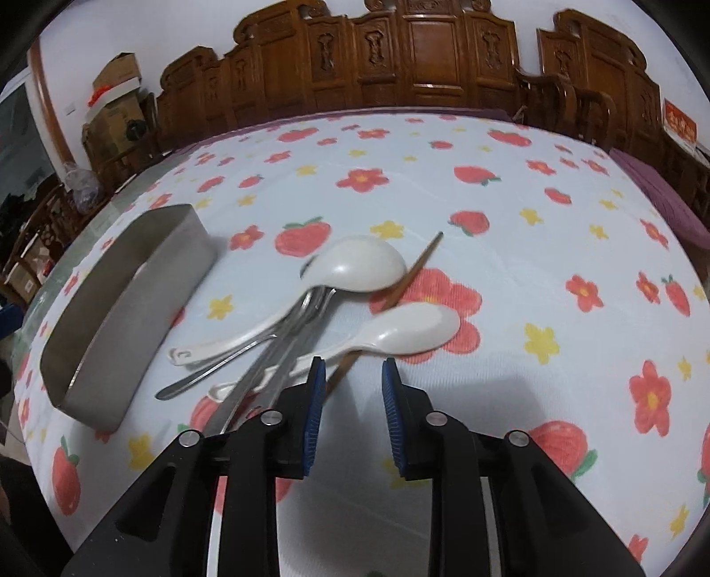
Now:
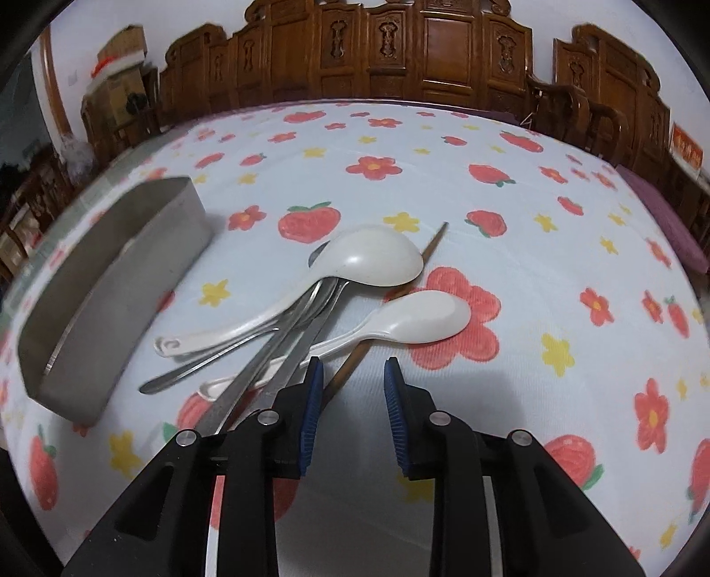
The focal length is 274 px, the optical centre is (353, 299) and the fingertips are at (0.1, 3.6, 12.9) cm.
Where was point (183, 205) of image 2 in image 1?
[188, 230]
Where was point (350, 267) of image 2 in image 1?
[337, 275]
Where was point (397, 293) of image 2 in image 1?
[384, 301]
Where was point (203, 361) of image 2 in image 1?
[212, 368]
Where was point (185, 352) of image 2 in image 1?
[196, 360]
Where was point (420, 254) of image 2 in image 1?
[403, 259]
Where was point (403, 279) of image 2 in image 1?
[386, 282]
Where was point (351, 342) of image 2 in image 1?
[340, 352]
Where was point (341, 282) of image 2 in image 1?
[328, 291]
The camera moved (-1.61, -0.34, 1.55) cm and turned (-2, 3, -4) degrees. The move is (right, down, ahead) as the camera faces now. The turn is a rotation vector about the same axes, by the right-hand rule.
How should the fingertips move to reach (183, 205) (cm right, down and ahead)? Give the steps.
Match in image 1: (188, 230)
Lens distortion: too large to triangulate
Depth: about 16.3 cm
Right of the camera: about -12.3 cm
Down from the camera: about -6.8 cm
Offset = (right, down, depth) - fingertips = (-12.3, -6.8, 16.3) - (0.1, 3.6, 12.9) = (-12.4, -10.4, 3.4) cm
If I closed now, would that point be between the fingertips? no
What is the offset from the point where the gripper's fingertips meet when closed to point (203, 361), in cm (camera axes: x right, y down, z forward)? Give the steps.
Match in image 1: (212, 368)
Lens distortion: large, but it mostly cancels out here
Without the rotation = (212, 368) rotated by (2, -3, 4) degrees = (190, 349)
Shift in x = 190 - 203 = -13 px
Pixels from centre = 190 - 353 = -163 px
Depth = (focal length * move right - pixels from centre * move ahead) / shift = (274 * (-1.61) - (-163) * 1.55) / (-13) = (-441.14 - (-252.65)) / (-13) = -188.49 / (-13) = 14.5 cm
Right of the camera: about -9.1 cm
Down from the camera: about 3.8 cm
Offset = (right, down, depth) - fingertips = (-9.1, 3.8, 14.5) - (0.1, 3.6, 12.9) = (-9.2, 0.2, 1.6) cm
If I closed now, would that point be between the fingertips? no
